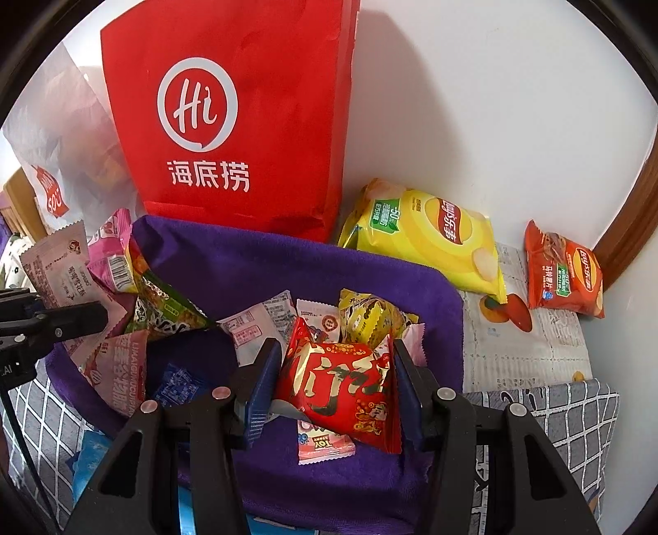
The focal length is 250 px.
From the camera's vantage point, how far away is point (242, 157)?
0.554 ft

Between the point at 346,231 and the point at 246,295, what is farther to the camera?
the point at 346,231

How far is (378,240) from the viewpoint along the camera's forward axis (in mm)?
223

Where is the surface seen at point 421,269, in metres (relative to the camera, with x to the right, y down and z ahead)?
(0.075, -0.009, 0.211)

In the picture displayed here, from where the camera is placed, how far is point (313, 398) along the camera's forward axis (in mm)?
90

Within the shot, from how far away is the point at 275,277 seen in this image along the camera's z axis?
22.3 centimetres

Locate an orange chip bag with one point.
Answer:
(564, 272)

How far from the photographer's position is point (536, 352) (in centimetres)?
20.3

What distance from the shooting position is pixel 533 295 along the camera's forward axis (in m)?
0.242

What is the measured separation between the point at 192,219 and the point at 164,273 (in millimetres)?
63

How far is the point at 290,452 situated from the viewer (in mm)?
138

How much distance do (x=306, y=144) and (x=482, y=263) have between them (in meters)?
0.202

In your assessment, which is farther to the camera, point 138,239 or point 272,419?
point 138,239

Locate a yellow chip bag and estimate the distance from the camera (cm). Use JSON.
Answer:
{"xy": [432, 239], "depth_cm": 22.9}

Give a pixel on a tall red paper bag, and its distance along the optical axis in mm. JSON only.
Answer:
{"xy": [247, 124], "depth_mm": 147}

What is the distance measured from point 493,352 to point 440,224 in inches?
5.46

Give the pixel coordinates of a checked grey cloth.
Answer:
(576, 412)

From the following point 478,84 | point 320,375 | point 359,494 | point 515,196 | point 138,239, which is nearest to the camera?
point 320,375

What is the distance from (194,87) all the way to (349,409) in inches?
8.68

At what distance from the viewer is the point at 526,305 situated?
0.804ft

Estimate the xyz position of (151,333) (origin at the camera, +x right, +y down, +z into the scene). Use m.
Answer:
(-0.137, 0.040, 0.151)
